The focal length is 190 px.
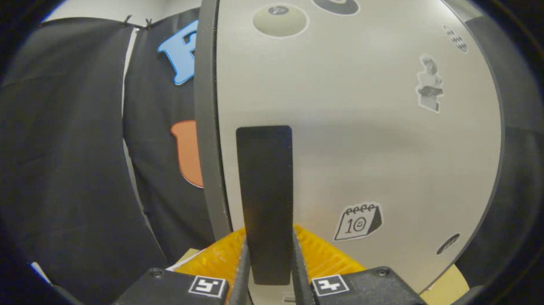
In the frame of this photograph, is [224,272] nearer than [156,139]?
Yes

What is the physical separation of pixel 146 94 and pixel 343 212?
874 mm

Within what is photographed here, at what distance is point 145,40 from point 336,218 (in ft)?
3.737

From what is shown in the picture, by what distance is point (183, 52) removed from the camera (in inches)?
25.45

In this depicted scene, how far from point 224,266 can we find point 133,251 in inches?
37.80

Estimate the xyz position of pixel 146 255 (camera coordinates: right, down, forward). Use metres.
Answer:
(-0.634, 0.602, 0.649)

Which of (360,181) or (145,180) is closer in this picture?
(360,181)

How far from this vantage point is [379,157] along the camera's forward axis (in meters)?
0.135

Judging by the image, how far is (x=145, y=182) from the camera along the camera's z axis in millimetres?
700

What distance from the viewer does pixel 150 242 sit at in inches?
27.16

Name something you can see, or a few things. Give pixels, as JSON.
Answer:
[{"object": "shoe cabinet door", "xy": [352, 118]}, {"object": "long dark upright handle", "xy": [264, 193]}]

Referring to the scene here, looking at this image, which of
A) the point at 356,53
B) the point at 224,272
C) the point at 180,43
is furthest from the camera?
the point at 180,43

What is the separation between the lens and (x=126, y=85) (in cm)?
64.2

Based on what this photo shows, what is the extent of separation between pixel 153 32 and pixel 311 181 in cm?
111.1

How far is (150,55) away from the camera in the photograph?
0.643 m

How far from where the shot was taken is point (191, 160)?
660mm

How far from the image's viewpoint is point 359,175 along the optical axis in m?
0.139

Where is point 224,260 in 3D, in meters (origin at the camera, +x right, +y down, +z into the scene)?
(-0.025, 0.068, 0.084)
